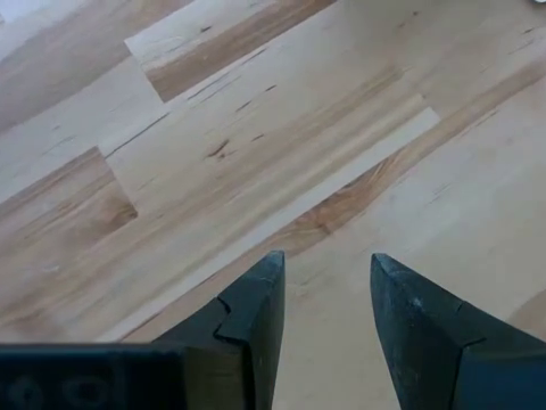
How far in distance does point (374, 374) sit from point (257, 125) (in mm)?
131

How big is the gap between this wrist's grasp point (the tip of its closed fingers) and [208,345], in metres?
0.058

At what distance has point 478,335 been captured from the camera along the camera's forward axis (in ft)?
0.194

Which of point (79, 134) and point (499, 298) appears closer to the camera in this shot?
point (499, 298)

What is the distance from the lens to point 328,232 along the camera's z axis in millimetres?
176

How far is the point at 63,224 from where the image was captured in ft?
0.610

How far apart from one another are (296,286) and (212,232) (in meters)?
0.048

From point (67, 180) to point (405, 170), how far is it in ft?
0.554

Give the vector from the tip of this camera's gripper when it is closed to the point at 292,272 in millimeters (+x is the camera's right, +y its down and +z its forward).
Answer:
(-8, 12, 65)

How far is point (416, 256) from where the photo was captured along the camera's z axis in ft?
0.561

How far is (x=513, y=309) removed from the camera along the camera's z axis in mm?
163

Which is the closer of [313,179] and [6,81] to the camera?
[313,179]

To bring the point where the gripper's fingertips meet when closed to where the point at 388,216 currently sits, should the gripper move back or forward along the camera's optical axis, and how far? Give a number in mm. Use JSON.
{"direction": "forward", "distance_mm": 67}

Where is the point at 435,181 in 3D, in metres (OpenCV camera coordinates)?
(0.081, -0.012, 0.178)

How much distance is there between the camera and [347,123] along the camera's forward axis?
187 millimetres

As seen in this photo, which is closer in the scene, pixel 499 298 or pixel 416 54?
pixel 499 298

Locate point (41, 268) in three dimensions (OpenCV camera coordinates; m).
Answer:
(-0.110, 0.030, 0.182)

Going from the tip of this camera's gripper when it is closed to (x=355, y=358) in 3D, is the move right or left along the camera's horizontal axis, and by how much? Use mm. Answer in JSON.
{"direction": "right", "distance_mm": 20}

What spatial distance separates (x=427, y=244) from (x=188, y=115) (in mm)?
136

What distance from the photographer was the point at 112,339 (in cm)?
17.4

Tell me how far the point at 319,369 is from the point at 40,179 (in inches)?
6.47

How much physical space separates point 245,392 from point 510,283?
0.157 m

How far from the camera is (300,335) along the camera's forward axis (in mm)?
168

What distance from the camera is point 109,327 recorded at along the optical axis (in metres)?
0.175

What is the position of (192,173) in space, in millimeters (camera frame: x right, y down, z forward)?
(-39, -16, 187)
